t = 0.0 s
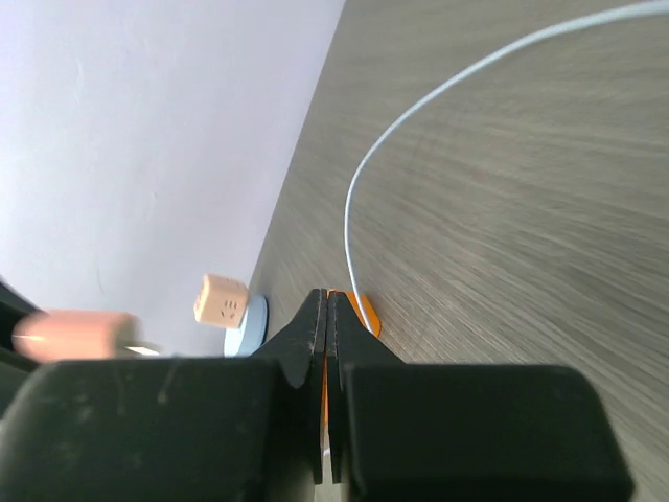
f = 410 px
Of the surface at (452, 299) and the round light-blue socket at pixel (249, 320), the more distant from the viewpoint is the round light-blue socket at pixel (249, 320).
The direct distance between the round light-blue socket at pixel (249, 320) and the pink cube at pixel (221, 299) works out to 2 inches.
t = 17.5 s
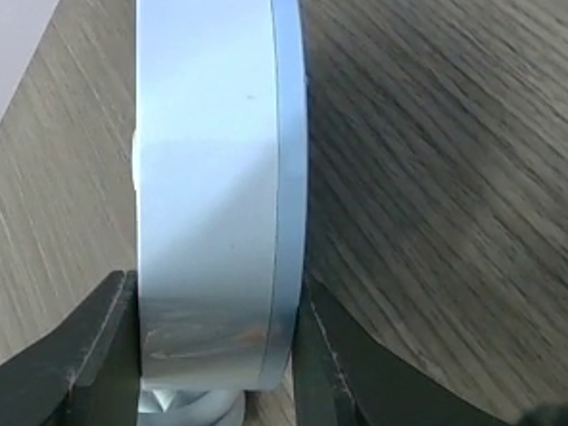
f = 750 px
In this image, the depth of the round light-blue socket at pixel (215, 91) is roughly 4 inches.
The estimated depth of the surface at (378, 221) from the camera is 7 inches.
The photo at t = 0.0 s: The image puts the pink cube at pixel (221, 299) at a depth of 21 inches.
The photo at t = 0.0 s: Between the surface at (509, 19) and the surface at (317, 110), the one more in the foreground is the surface at (509, 19).
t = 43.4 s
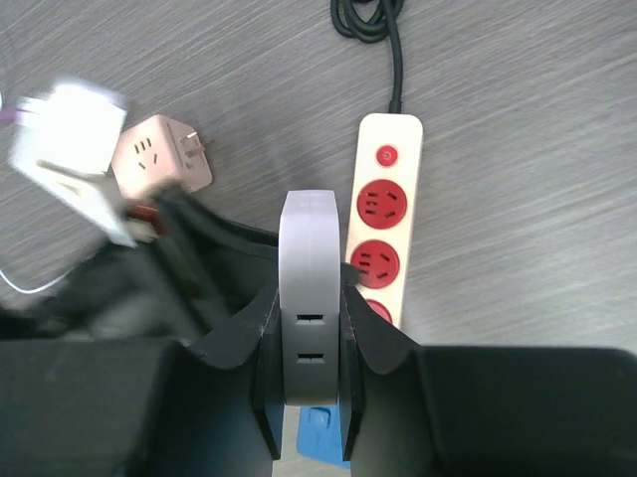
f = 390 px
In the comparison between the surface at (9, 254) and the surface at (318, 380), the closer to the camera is the surface at (318, 380).
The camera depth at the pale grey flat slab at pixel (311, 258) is 4 inches.
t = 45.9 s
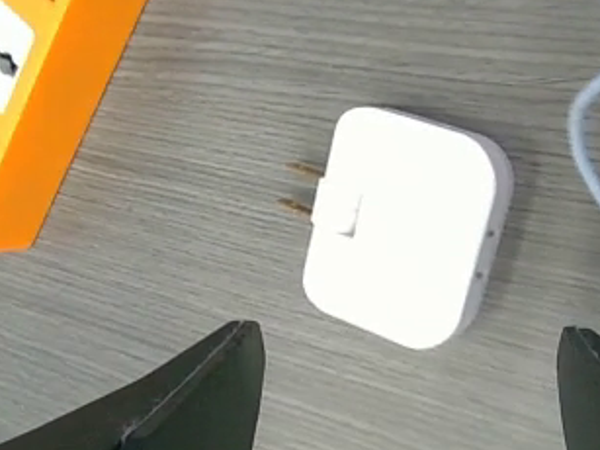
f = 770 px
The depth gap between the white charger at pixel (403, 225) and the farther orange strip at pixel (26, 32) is 2 inches.
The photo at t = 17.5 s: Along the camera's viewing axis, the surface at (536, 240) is 6 inches out.
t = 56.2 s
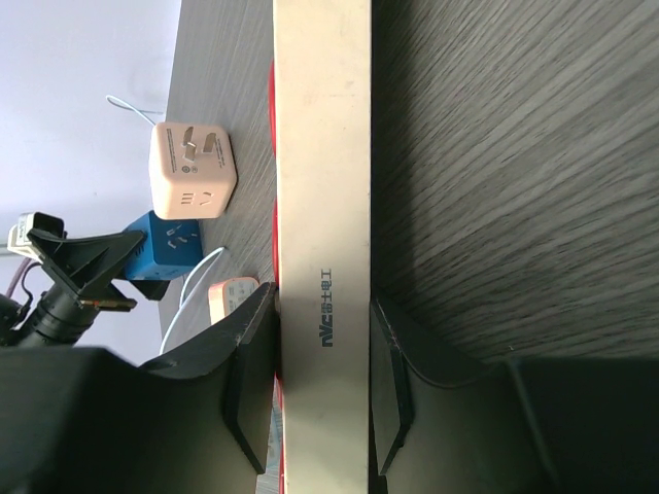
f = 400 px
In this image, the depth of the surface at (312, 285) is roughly 5 inches.
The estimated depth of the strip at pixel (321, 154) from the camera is 5 inches.
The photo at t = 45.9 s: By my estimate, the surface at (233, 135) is 11 inches from the camera.
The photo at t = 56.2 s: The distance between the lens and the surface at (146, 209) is 34 inches.
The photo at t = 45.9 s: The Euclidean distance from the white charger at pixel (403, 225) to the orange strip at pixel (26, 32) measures 6 inches.
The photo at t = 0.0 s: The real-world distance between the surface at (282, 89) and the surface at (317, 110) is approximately 4 inches.
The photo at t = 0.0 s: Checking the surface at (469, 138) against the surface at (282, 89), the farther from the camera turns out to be the surface at (282, 89).
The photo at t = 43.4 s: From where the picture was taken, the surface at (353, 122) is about 13 inches away.
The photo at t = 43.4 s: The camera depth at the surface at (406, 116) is 11 inches.
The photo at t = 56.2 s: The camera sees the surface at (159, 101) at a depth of 23 inches.
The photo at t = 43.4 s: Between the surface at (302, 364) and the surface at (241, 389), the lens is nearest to the surface at (241, 389).
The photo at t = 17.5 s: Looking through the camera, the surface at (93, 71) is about 11 inches away.
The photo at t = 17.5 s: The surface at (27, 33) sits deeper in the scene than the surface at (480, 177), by 8 inches.
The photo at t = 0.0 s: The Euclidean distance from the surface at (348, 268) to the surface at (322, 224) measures 4 inches.
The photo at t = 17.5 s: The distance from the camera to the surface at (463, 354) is 6 inches.
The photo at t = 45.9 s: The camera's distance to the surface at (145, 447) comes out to 4 inches.
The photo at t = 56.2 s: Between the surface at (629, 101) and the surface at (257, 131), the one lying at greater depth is the surface at (257, 131).
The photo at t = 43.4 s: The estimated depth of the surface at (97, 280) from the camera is 8 inches.
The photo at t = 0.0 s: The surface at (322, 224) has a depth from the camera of 18 inches.
